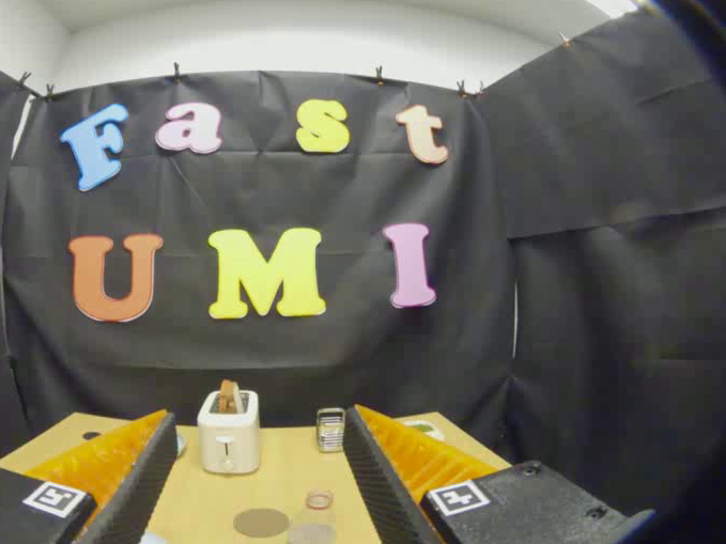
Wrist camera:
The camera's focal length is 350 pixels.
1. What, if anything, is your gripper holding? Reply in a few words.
Nothing.
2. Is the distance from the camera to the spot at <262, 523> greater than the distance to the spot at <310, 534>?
Yes.
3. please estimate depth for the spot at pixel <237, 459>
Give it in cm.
The camera is 58.2cm from the spot at pixel <237, 459>.
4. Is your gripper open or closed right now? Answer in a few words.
It is open.
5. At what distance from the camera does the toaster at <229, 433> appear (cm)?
The depth is 58.0cm.
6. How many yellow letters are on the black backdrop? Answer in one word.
Two
